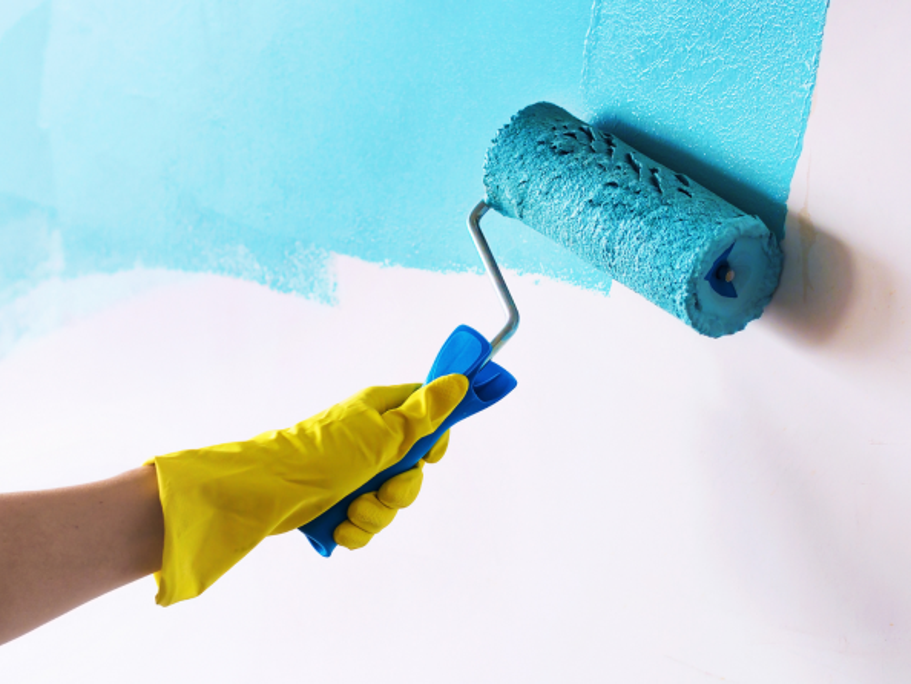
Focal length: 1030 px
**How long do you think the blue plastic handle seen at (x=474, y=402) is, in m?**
0.15

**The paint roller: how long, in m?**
0.27

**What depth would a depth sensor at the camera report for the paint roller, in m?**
0.53

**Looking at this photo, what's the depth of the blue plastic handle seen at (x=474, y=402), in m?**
0.59

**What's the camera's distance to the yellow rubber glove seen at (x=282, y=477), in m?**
0.59

